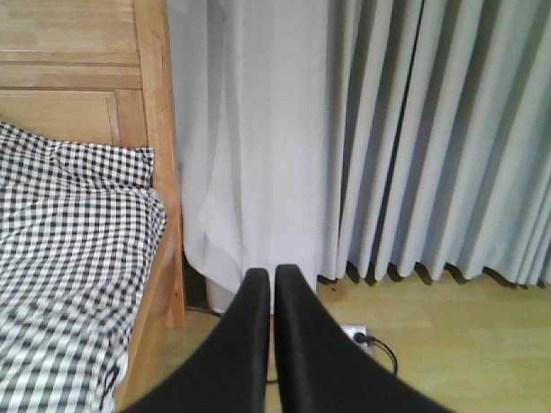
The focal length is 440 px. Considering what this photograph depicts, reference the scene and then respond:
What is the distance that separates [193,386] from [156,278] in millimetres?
931

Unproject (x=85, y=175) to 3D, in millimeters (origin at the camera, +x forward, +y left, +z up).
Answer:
(1036, 440, 71)

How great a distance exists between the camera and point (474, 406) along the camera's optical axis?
47.88 inches

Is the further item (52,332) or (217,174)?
(217,174)

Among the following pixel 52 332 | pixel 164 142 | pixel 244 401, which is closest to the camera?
pixel 244 401

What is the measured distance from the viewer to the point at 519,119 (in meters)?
1.345

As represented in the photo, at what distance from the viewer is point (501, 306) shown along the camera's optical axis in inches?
61.42

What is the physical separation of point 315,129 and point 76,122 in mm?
603

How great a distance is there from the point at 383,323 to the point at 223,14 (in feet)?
3.416

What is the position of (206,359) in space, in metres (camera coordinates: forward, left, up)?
(0.077, 0.012, -0.026)

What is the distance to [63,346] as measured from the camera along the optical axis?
23.26 inches

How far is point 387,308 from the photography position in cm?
152.2

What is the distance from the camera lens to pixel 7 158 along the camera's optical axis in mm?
959

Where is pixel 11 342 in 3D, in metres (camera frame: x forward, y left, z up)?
(0.588, 0.342, -0.176)

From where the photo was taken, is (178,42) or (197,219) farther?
(197,219)

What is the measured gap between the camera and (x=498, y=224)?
1547mm

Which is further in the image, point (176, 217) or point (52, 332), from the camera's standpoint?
point (176, 217)

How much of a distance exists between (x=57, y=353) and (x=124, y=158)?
1.926 feet

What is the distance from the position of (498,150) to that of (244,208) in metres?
0.830

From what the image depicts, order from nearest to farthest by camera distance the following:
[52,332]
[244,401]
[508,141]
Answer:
[244,401] → [52,332] → [508,141]

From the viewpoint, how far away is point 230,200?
1246 mm

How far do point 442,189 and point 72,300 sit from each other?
46.91 inches

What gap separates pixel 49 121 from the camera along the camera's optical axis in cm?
105.8
